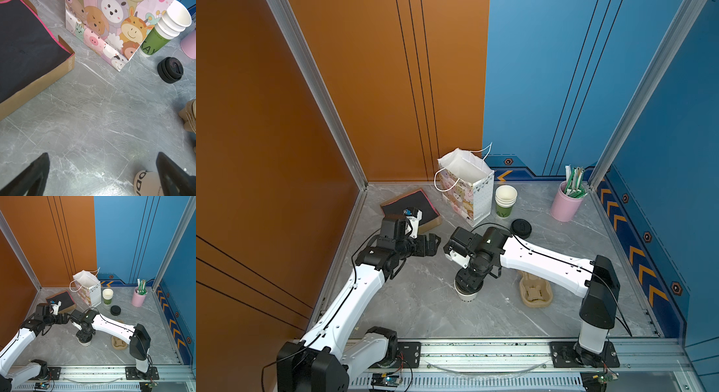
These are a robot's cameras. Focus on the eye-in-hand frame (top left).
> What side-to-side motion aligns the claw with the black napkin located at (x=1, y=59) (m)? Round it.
I'd say 0.20 m left.
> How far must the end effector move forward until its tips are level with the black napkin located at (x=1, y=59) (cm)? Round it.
16 cm more.
